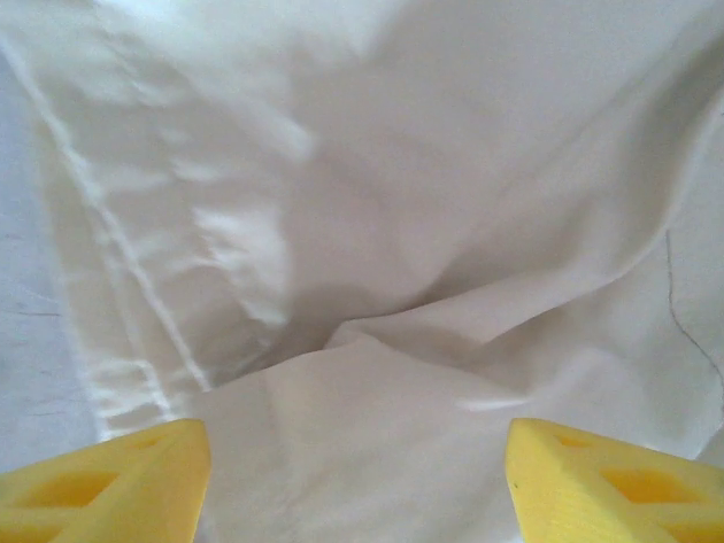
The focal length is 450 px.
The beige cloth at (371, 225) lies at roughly 14 cm from the camera.
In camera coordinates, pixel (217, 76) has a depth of 12 cm.
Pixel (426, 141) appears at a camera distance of 14 cm.
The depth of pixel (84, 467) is 7 cm.
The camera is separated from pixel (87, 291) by 12 cm.
